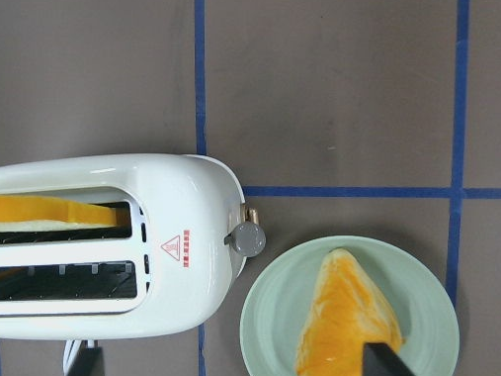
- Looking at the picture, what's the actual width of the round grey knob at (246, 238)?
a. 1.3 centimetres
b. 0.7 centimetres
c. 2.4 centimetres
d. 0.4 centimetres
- c. 2.4 centimetres
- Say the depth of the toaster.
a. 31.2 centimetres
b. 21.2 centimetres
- a. 31.2 centimetres
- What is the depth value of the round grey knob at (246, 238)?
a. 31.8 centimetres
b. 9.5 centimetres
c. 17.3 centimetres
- a. 31.8 centimetres
